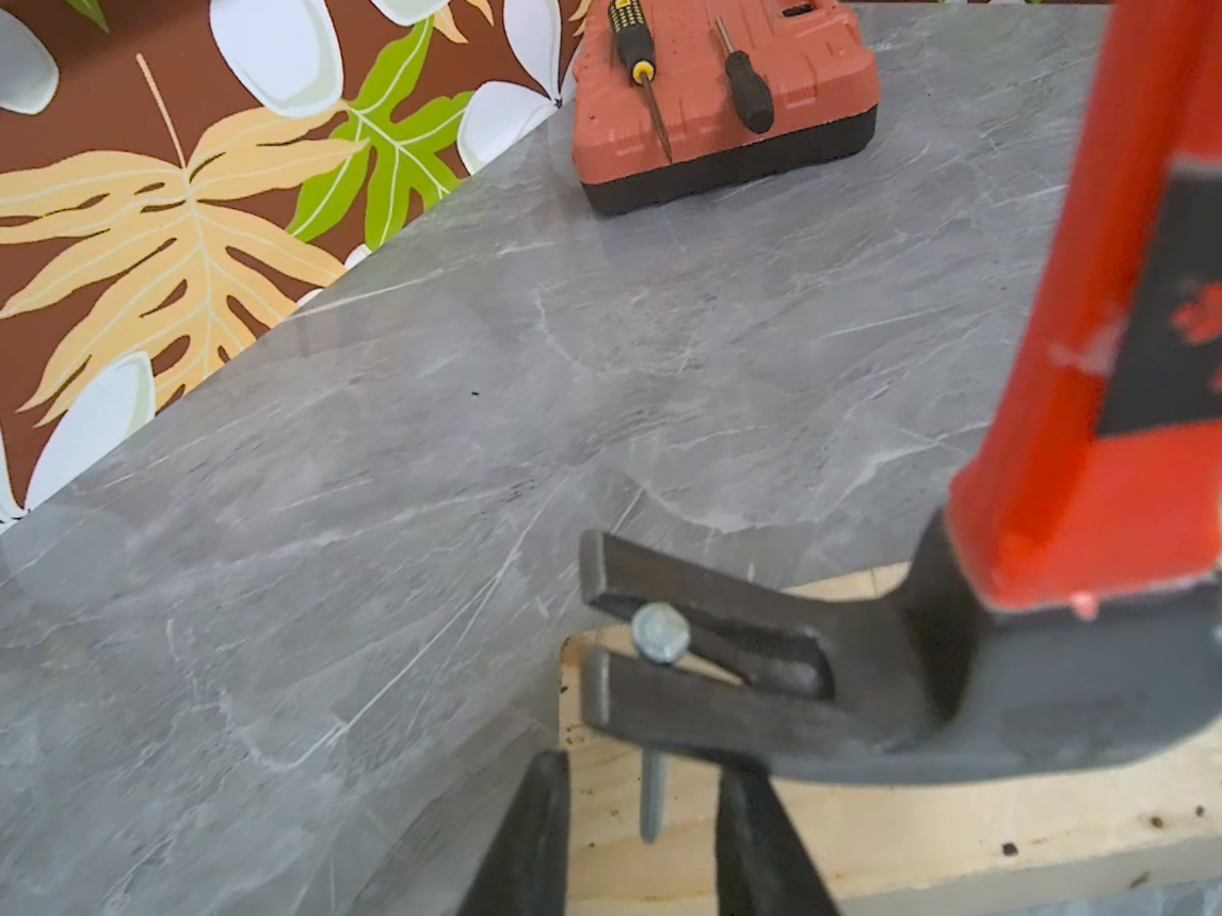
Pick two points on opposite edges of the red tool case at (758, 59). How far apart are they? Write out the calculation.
True size ≈ 18.2 cm
Endpoints: (576, 105), (859, 34)
Size in pixels = √((859 − 576)² + (105 − 34)²) = 292 px
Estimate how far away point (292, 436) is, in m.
0.417
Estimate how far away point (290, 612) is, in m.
0.327
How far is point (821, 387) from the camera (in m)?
0.331
